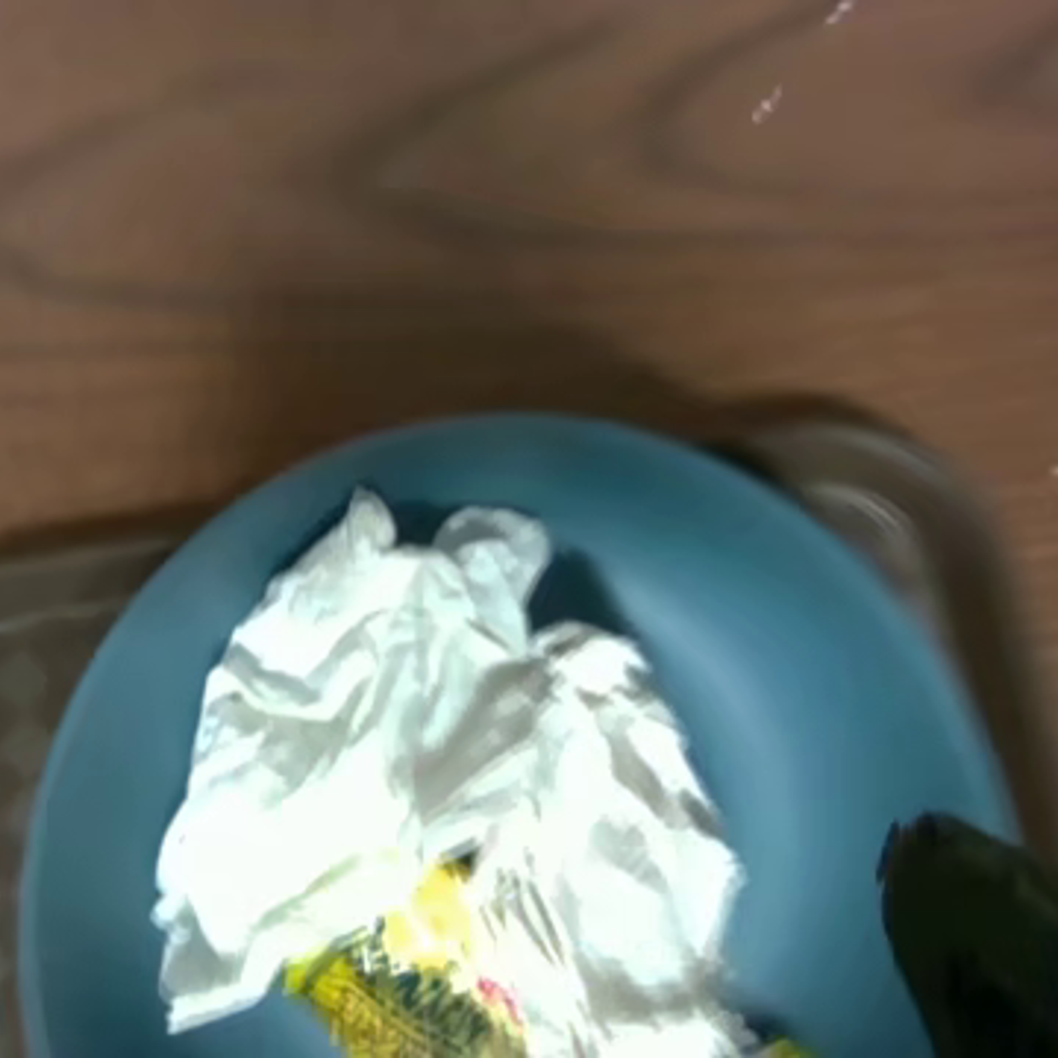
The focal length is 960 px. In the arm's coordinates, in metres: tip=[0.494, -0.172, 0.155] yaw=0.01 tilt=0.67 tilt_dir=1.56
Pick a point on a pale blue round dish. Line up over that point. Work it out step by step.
Pale blue round dish: pixel (797, 665)
Spot straight below the gripper: (415, 796)
Offset right in the image ≈ 0.090 m
Offset up in the image ≈ 0.030 m
Image right, in the arm's axes = (cos(yaw), sin(yaw)) = (cos(0.01), sin(0.01)) = (1.000, 0.010)
Image up, in the arm's axes = (-sin(yaw), cos(yaw)) = (-0.010, 1.000)
Move = offset right * image right + offset up * image up = 0.090 * (1.000, 0.010) + 0.030 * (-0.010, 1.000) = (0.090, 0.031) m
Target = tip + move = (0.494, -0.172) + (0.090, 0.031) = (0.584, -0.141) m
Distance to move = sqrt(0.090^2 + 0.031^2) = 0.095 m
Already lined up (within 0.02 m)? 0.095 >= 0.02, so no
